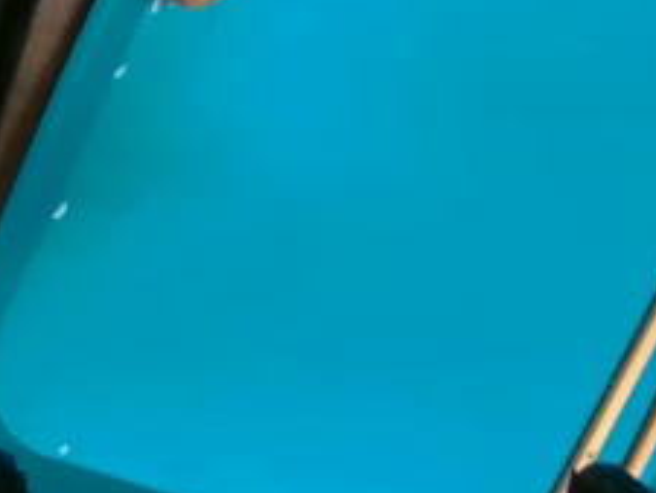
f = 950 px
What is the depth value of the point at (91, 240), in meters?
0.317

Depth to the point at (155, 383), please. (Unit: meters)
0.339

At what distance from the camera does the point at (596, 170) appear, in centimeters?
36.1

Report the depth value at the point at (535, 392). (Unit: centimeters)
38.4

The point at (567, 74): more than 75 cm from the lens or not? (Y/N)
N

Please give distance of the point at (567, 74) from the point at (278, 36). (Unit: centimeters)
10.9

